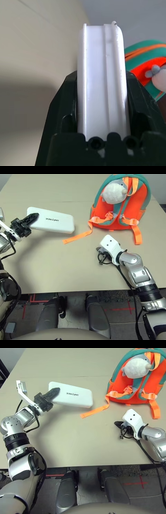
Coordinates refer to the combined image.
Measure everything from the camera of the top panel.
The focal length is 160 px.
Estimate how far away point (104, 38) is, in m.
0.100
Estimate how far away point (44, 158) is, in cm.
6.1
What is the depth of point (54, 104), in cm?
8.4
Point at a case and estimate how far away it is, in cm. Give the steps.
Location: (102, 85)
Endpoints: (77, 82), (125, 79)
Size in the image = sqrt((125 - 77)**2 + (82 - 79)**2) = 48 px
Real size ~ 2.8 cm
Distance = focal length * real size / size in the image = 160 * 2.8 / 48 = 9.3 cm
